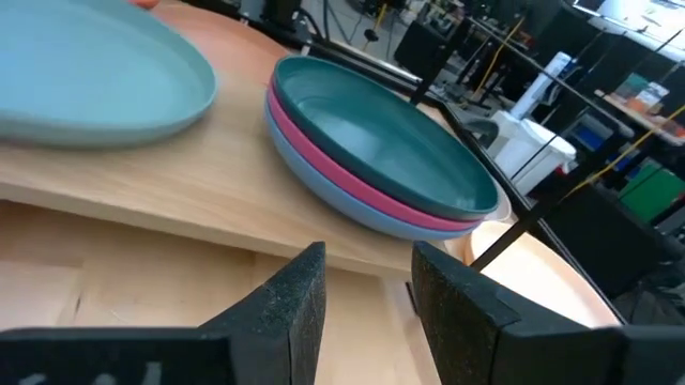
The axial distance from the jaws to the light blue plate at (108,81) is 15cm.
To aim the arm at the light blue plate at (108,81), jog it 17cm left and 5cm up.
The approach depth from the fingertips to the dark teal plate at (383,140) is about 23cm.
Relative to my fingers, the dark teal plate at (383,140) is on my right.
